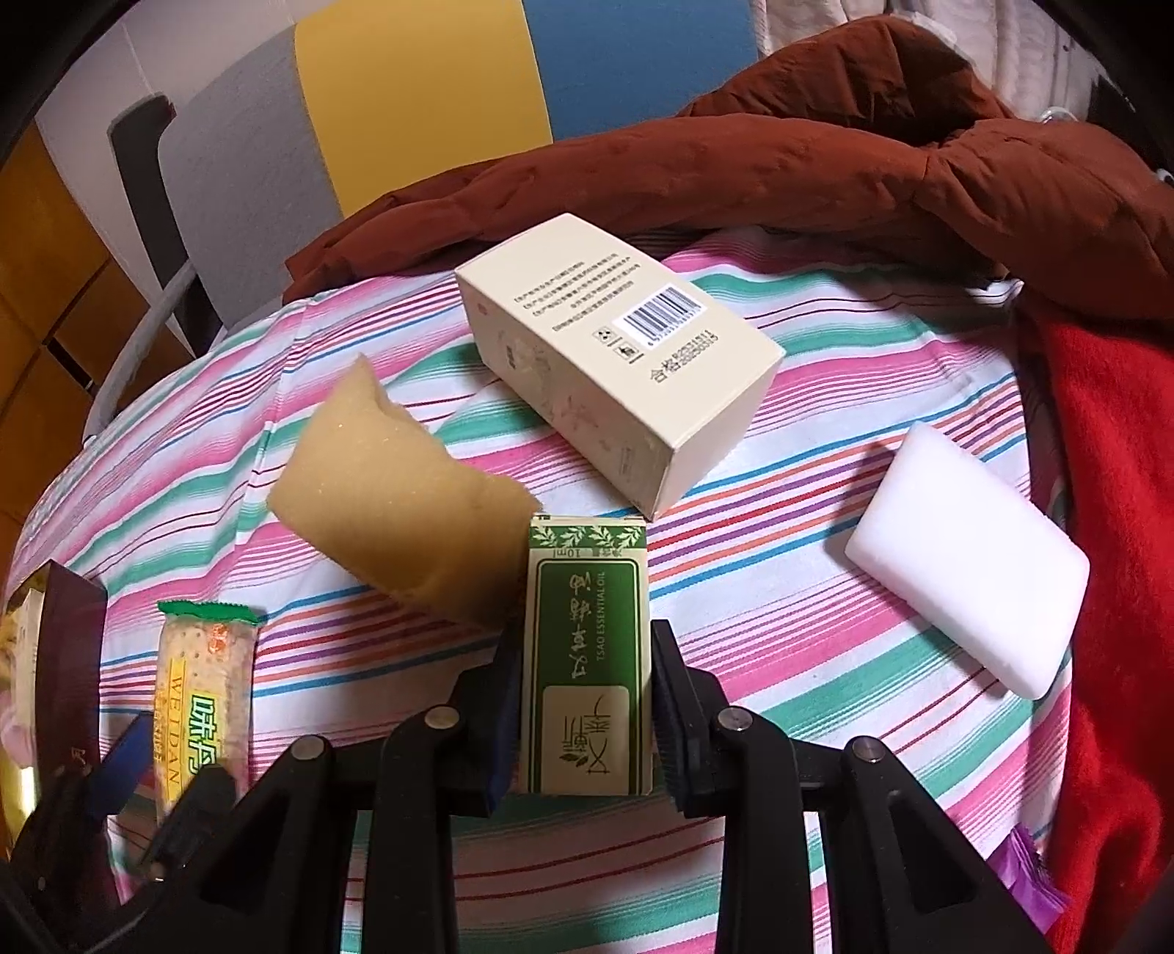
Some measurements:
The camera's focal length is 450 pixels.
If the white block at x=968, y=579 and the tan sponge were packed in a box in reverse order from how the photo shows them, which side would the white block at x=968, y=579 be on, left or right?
left

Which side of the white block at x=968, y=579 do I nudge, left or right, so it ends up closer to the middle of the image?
right

